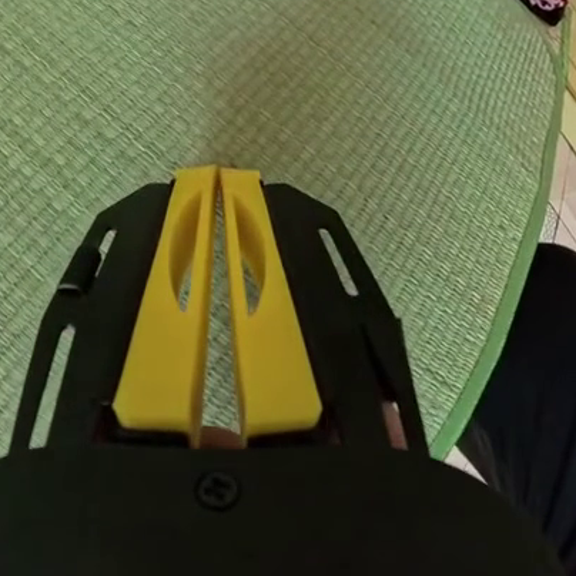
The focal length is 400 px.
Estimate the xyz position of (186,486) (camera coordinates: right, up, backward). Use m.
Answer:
(-0.014, -0.030, -0.055)

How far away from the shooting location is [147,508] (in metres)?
0.052

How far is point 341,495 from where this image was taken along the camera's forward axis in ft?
0.190

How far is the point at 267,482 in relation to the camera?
5.8cm

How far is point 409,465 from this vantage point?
0.203 feet

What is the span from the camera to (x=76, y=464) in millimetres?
54

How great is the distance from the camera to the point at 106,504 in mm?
51

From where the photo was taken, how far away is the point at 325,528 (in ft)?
0.179

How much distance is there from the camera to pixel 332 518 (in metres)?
0.056

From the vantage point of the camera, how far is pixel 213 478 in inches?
2.27
